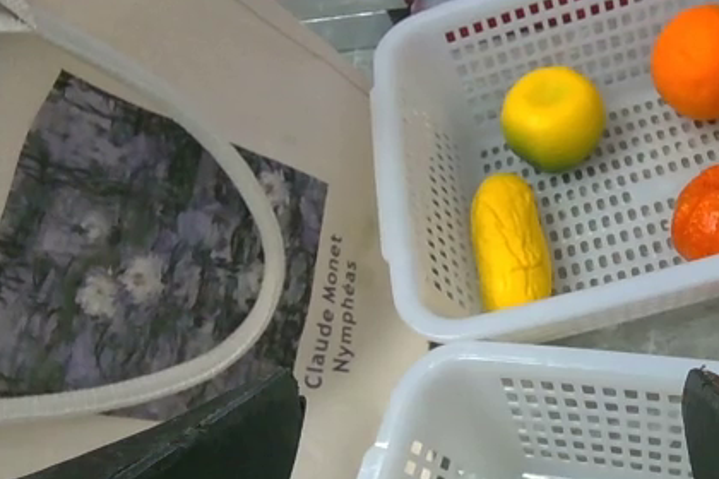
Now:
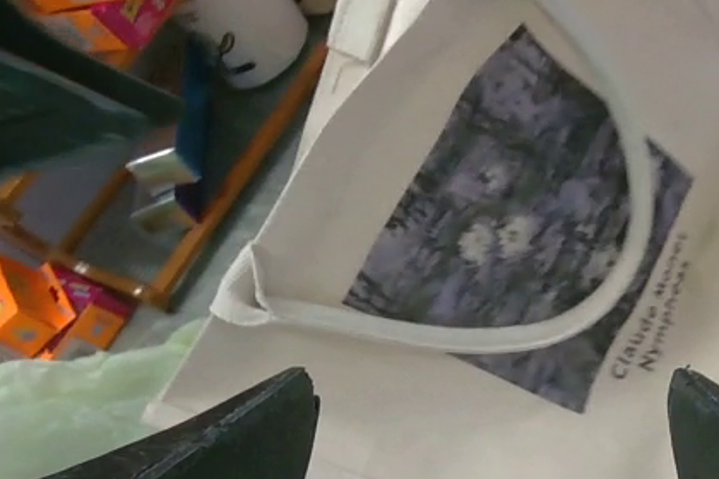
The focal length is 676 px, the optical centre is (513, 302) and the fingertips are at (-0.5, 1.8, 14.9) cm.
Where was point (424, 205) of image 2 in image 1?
[17, 271]
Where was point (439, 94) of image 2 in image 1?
out of view
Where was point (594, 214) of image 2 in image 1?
[226, 238]
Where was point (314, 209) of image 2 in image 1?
out of view
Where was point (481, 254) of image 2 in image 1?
[108, 305]
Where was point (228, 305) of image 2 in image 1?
out of view
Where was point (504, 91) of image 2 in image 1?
[74, 141]
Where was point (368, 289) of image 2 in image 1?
out of view
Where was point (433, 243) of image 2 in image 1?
[45, 308]
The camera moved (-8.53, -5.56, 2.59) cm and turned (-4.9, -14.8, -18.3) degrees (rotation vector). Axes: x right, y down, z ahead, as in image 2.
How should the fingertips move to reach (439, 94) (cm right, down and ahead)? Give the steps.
In image 1: out of view, so can't triangulate
Depth by eye ≈ 31.8 cm
Right of the camera = (x - centre x) · depth / focal length = (439 - 513) · 31.8 / 676 = -3.5 cm
Down from the camera = (y - centre y) · depth / focal length = (94 - 302) · 31.8 / 676 = -9.8 cm
Offset = (right, down, depth) - fingertips = (-3.5, -9.8, 31.8) - (-0.5, 1.8, 14.9) = (-3.0, -11.6, 16.9) cm
Would closing now pinch that exact spot? no
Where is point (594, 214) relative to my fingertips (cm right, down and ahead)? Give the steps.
In image 1: (226, 238)
Lens distortion: small
Without the rotation = (226, 238) rotated by (4.9, 14.8, 18.3) degrees = (451, 130)
Disparity in x = 451 - 594 = -143 px
Pixels from centre = 451 - 513 = -62 px
Depth = (focal length · move right - pixels from centre · move ahead) / disparity = (676 · (-8.53) - (-62) · 2.59) / (-143) = (-5766.28 - (-160.58)) / (-143) = -5605.7 / (-143) = 39.2 cm
Right of the camera = (x - centre x) · depth / focal length = (594 - 513) · 39.2 / 676 = 4.7 cm
Down from the camera = (y - centre y) · depth / focal length = (214 - 302) · 39.2 / 676 = -5.1 cm
Offset = (right, down, depth) - fingertips = (4.7, -5.1, 39.2) - (-0.5, 1.8, 14.9) = (5.2, -6.9, 24.3) cm
Would closing now pinch that exact spot? no
